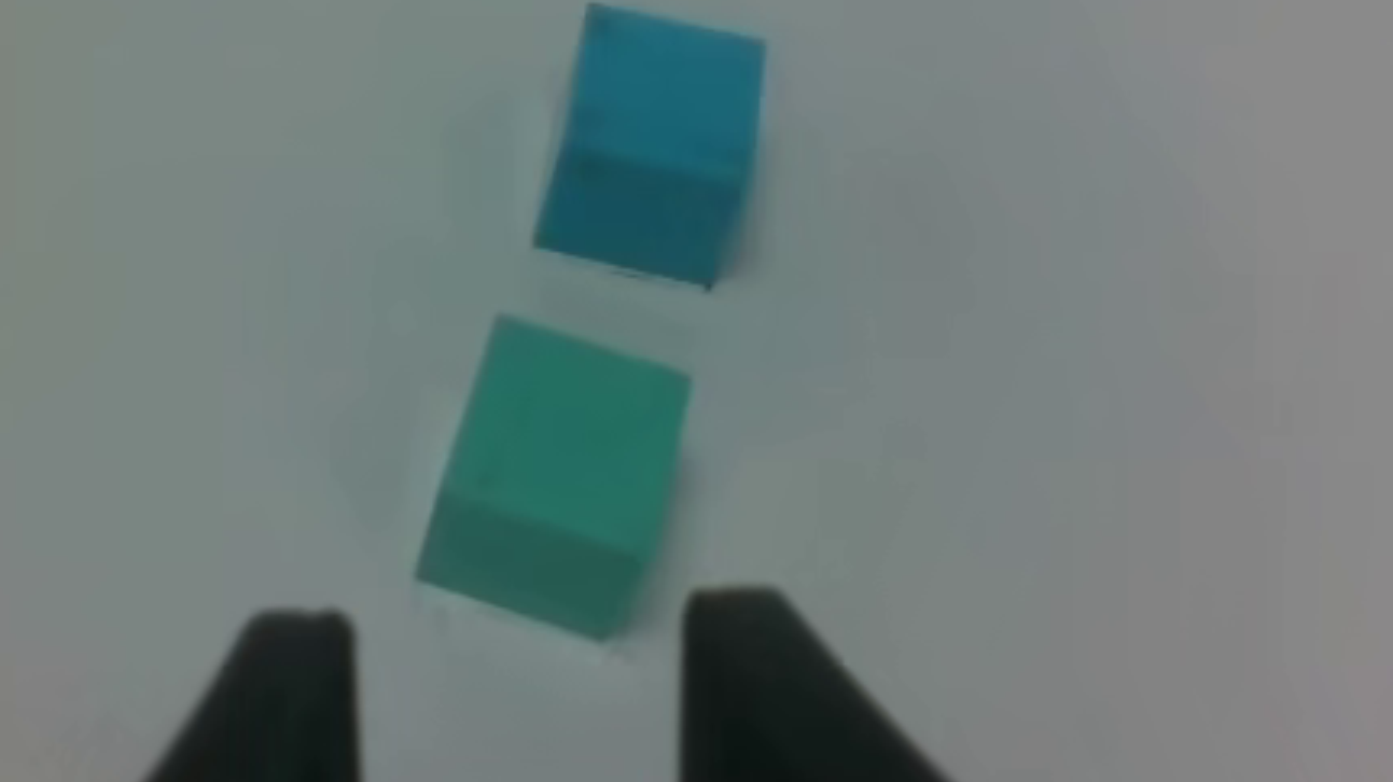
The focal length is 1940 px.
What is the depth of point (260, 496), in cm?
38.6
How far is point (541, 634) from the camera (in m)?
0.38
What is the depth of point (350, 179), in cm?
43.9
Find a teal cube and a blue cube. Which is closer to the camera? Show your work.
Teal cube: at (554, 473), depth ≈ 35.8 cm
Blue cube: at (657, 147), depth ≈ 40.5 cm
Comparison: 35.8 < 40.5
Closer: teal cube
